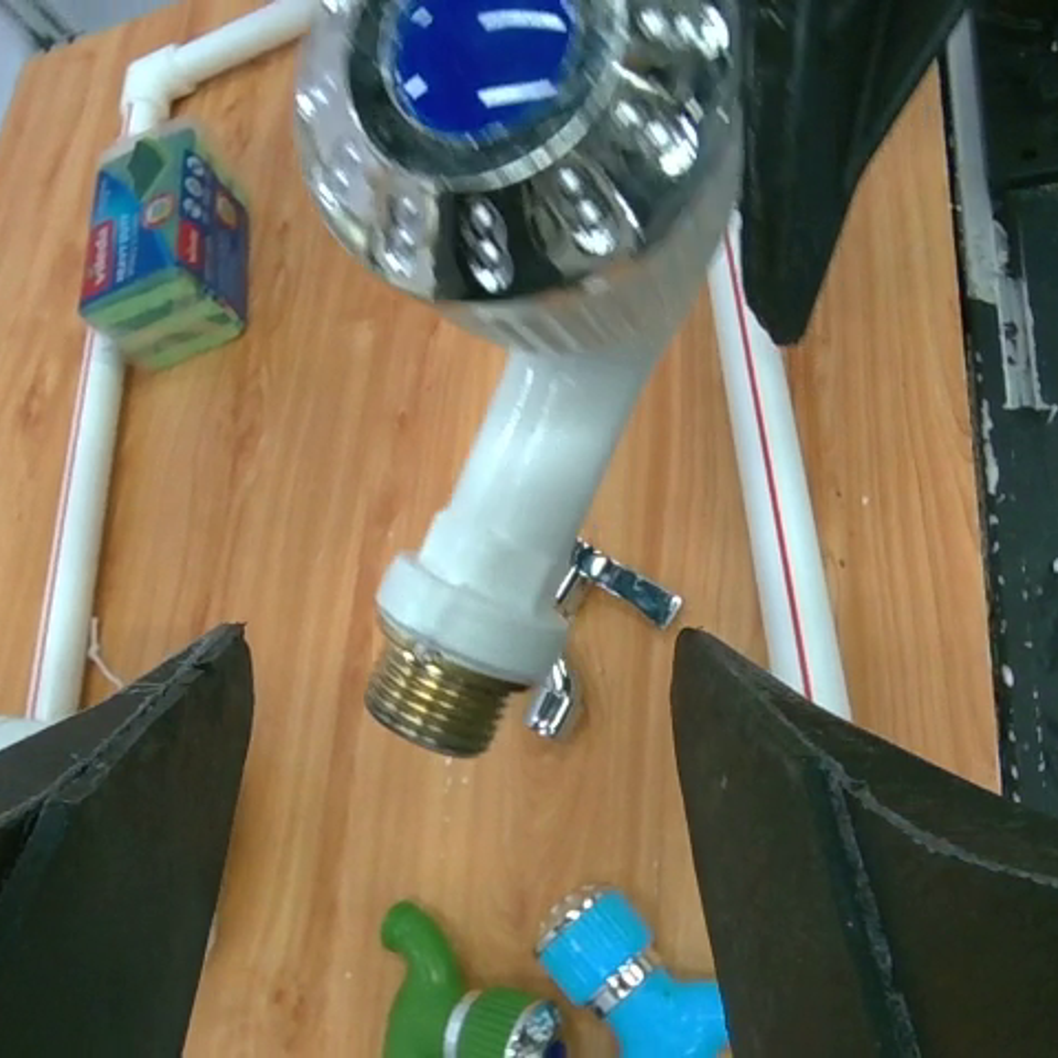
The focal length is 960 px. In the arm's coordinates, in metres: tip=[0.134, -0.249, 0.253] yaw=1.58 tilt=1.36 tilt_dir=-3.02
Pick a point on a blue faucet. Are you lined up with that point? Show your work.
Blue faucet: pixel (629, 981)
Where the gripper would land if it went straight down: (459, 649)
Error right in the picture: about -0.045 m (measured in the arm's xy plane; from this camera angle, the point appears right of the landing spot)
Error up in the picture: about -0.046 m
Picture right, in the arm's axes = (cos(yaw), sin(yaw)) = (cos(1.58), sin(1.58)) = (-0.009, 1.000)
Picture up, in the arm's axes = (-sin(yaw), cos(yaw)) = (-1.000, -0.009)
Move = error right * picture right + error up * picture up = -0.045 * (-0.009, 1.000) + (-0.046) * (-1.000, -0.009) = (0.046, -0.045) m
New position = tip + move = (0.134, -0.249) + (0.046, -0.045) = (0.180, -0.294) m
Distance to move = sqrt(0.046^2 + (-0.045)^2) = 0.064 m
Lined up (within 0.02 m)? 0.064 >= 0.02, so no
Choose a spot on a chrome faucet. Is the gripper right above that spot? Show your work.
Chrome faucet: pixel (640, 591)
Where the gripper would land if it went straight down: (459, 649)
Error right in the picture: about -0.035 m (measured in the arm's xy plane; from this camera angle, the point appears right of the landing spot)
Error up in the picture: about 0.099 m
Picture right, in the arm's axes = (cos(yaw), sin(yaw)) = (cos(1.58), sin(1.58)) = (-0.009, 1.000)
Picture up, in the arm's axes = (-sin(yaw), cos(yaw)) = (-1.000, -0.009)
Move = error right * picture right + error up * picture up = -0.035 * (-0.009, 1.000) + 0.099 * (-1.000, -0.009) = (-0.099, -0.036) m
New position = tip + move = (0.134, -0.249) + (-0.099, -0.036) = (0.035, -0.285) m
Distance to move = sqrt((-0.099)^2 + (-0.036)^2) = 0.105 m
Lined up (within 0.02 m)? 0.105 >= 0.02, so no
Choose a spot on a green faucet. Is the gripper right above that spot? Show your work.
Green faucet: pixel (472, 1010)
Where the gripper would land if it went straight down: (459, 649)
Error right in the picture: about -0.104 m
Error up in the picture: about -0.055 m
Picture right, in the arm's axes = (cos(yaw), sin(yaw)) = (cos(1.58), sin(1.58)) = (-0.009, 1.000)
Picture up, in the arm's axes = (-sin(yaw), cos(yaw)) = (-1.000, -0.009)
Move = error right * picture right + error up * picture up = -0.104 * (-0.009, 1.000) + (-0.055) * (-1.000, -0.009) = (0.056, -0.104) m
New position = tip + move = (0.134, -0.249) + (0.056, -0.104) = (0.190, -0.353) m
Distance to move = sqrt(0.056^2 + (-0.104)^2) = 0.118 m
Lined up (within 0.02 m)? 0.118 >= 0.02, so no
